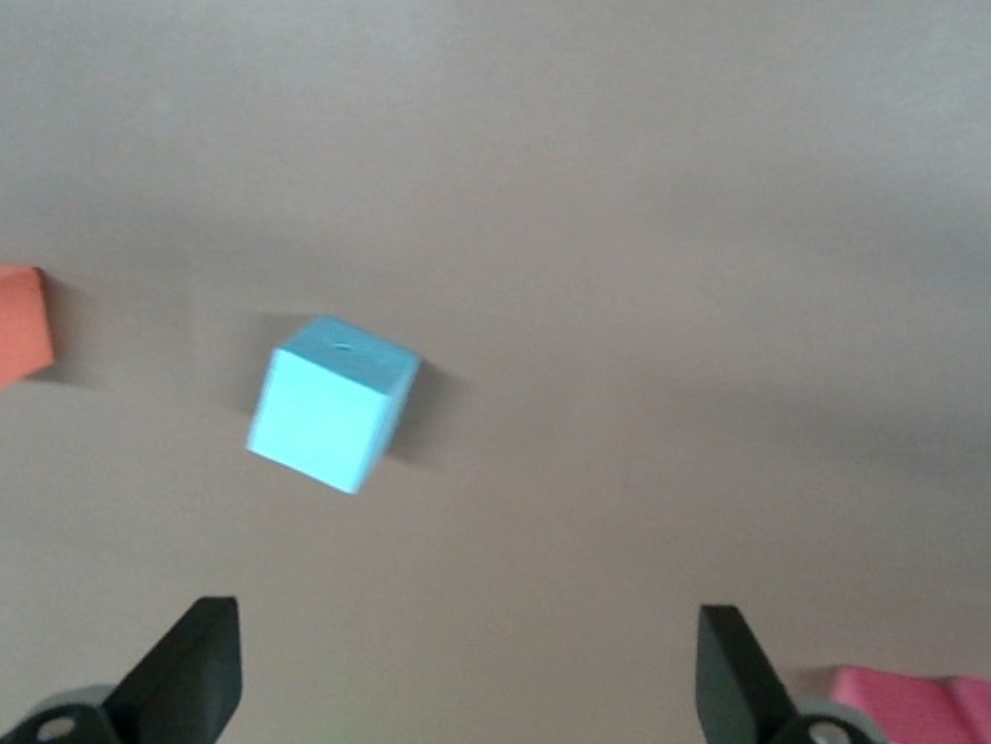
Operator: Based on the hand-eye camera, up or down to aim at the loose light blue block seen at 332,405?
Robot: Shift up.
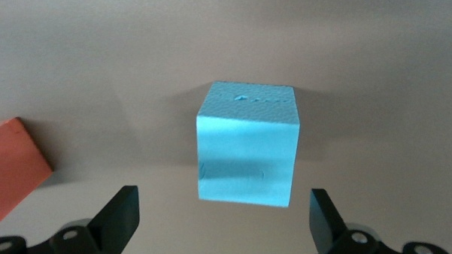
Operator: Based on the hand-eye camera, up or down to aim at the loose light blue cube?
Robot: Shift up.
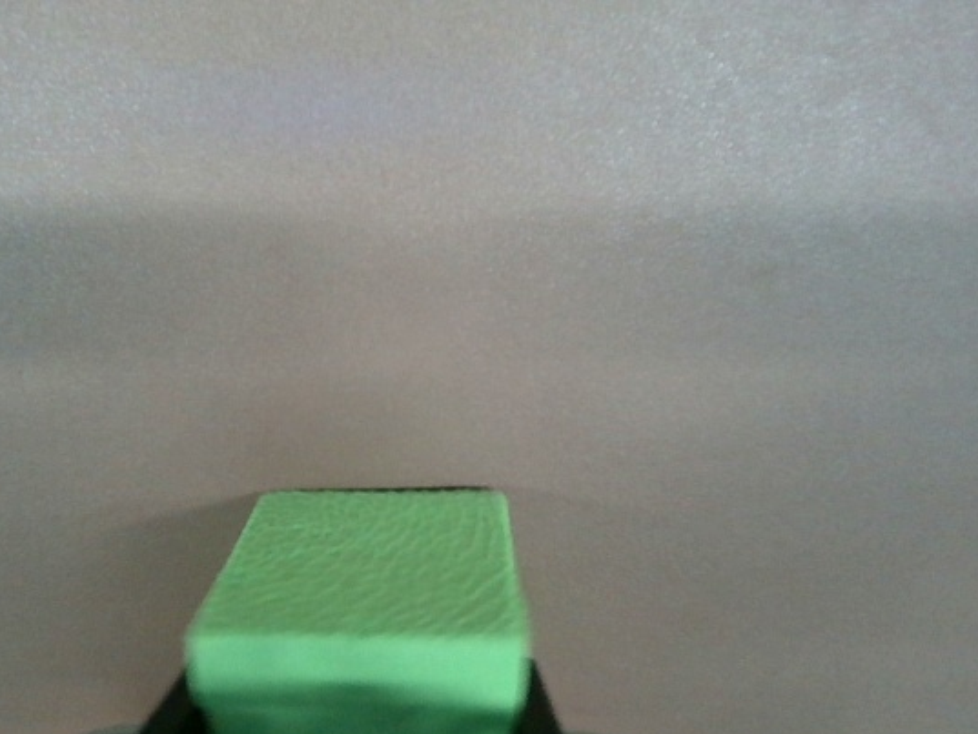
Operator: Based on the hand-eye camera, up or down to aim at the green block seen at 361,603?
Robot: Shift up.
